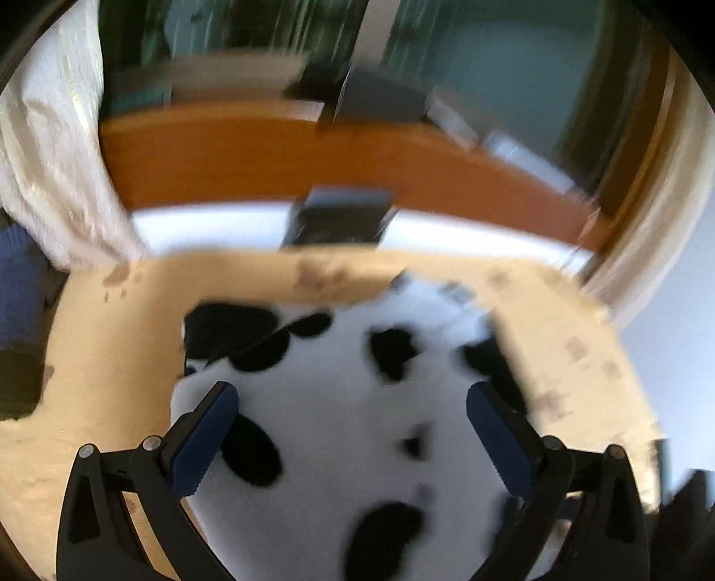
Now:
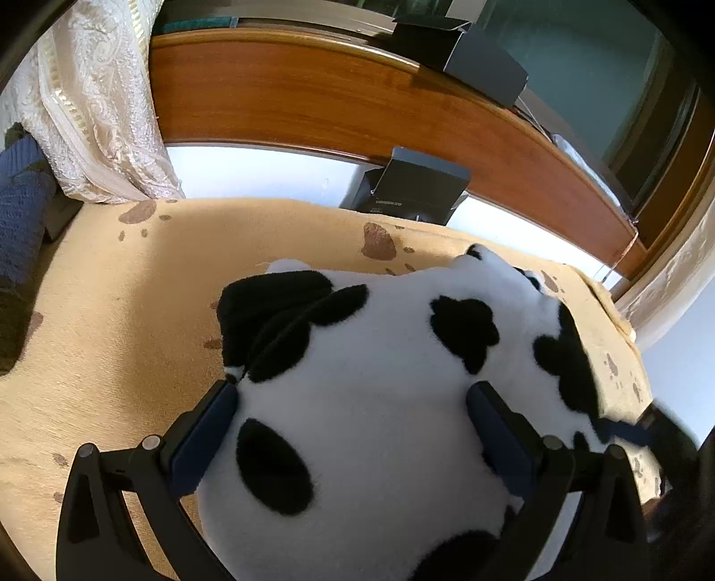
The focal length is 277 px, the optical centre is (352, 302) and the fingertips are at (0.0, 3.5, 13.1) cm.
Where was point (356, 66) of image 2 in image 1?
[268, 127]
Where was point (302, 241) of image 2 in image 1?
[246, 284]
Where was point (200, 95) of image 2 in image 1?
[149, 172]
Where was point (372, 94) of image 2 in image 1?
[288, 146]
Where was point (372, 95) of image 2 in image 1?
[287, 147]
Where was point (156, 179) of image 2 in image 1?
[126, 247]
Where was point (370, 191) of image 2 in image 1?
[302, 226]
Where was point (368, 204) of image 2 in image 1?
[301, 240]
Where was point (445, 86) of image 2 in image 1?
[349, 124]
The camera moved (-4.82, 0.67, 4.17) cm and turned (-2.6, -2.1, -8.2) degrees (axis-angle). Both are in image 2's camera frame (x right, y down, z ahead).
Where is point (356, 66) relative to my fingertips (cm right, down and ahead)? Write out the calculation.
Match in image 1: (268, 127)
Lens distortion: too large to triangulate
Depth by eye: about 16.0 cm
Right of the camera: about 0.3 cm
Down from the camera: about -18.8 cm
Offset = (right, down, depth) - fingertips = (0.3, -18.8, 16.0) - (0.0, 3.5, 13.1) = (0.3, -22.3, 2.9) cm
Between the fingers? no
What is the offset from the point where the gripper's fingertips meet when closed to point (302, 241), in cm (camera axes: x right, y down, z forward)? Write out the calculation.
Match in image 1: (246, 284)
Lens distortion: too large to triangulate
Depth by eye: about 22.1 cm
Right of the camera: about -4.1 cm
Down from the camera: about -5.0 cm
Offset = (right, down, depth) - fingertips = (-4.1, -5.0, 22.1) - (0.0, 3.5, 13.1) = (-4.1, -8.5, 9.0) cm
Between the fingers? no
